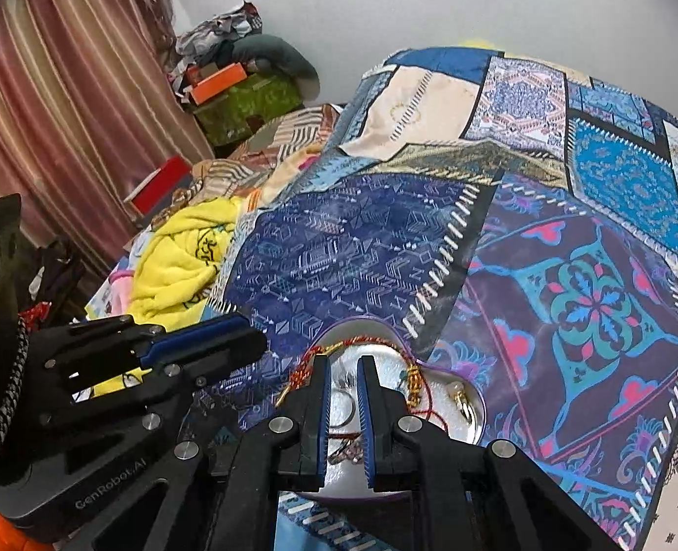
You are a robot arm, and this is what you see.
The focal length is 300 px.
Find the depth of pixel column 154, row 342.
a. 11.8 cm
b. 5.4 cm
a
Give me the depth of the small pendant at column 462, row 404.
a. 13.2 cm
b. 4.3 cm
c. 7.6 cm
a
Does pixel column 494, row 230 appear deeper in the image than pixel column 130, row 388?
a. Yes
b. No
a
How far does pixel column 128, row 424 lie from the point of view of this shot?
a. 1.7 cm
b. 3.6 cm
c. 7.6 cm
c
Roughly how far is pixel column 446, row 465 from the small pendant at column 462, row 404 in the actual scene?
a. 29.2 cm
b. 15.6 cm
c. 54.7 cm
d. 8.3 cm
d
